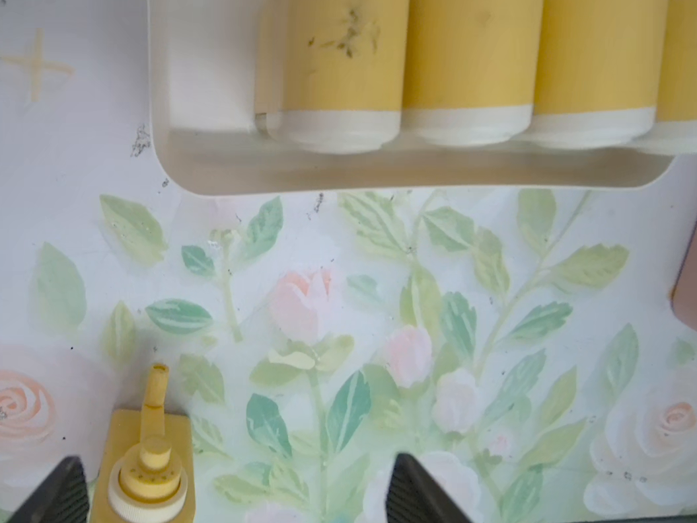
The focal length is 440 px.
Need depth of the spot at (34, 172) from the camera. 193 millimetres
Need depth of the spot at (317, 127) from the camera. 158 millimetres
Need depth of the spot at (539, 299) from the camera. 322 millimetres
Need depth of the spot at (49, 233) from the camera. 202 millimetres
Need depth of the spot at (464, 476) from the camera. 341 millimetres
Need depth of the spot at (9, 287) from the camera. 201 millimetres
